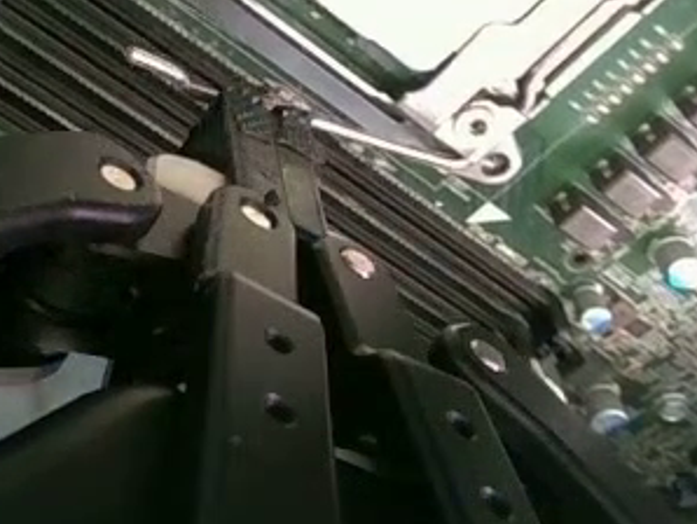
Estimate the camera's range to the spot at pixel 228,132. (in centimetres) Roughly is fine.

Around 14 centimetres.

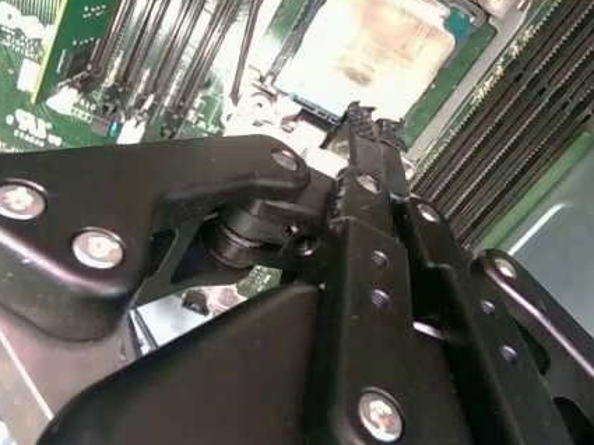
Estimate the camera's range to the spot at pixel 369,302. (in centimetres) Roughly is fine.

Around 8 centimetres.

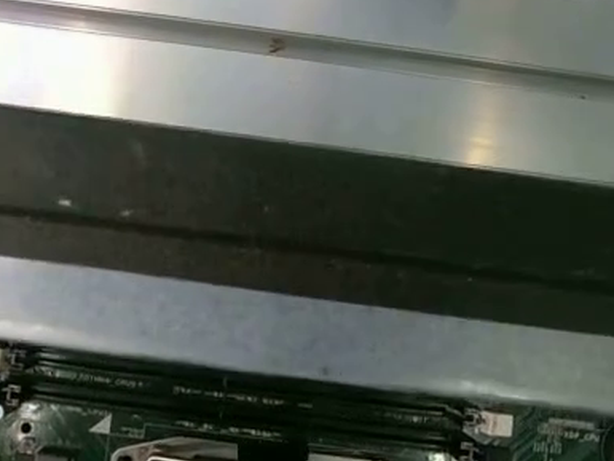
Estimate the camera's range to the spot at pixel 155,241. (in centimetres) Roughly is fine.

Around 5 centimetres.

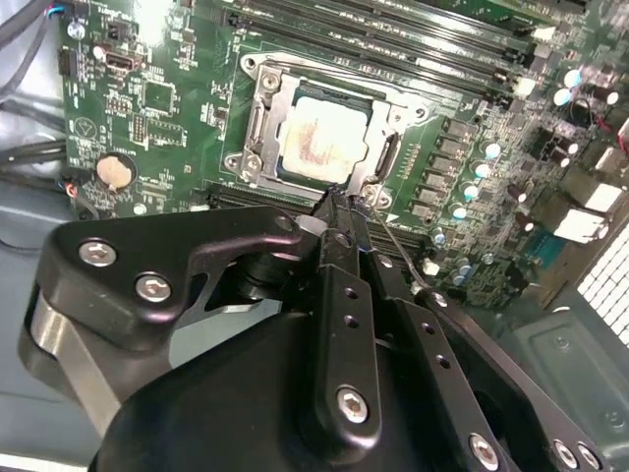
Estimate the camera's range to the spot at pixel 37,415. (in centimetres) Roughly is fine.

Around 14 centimetres.

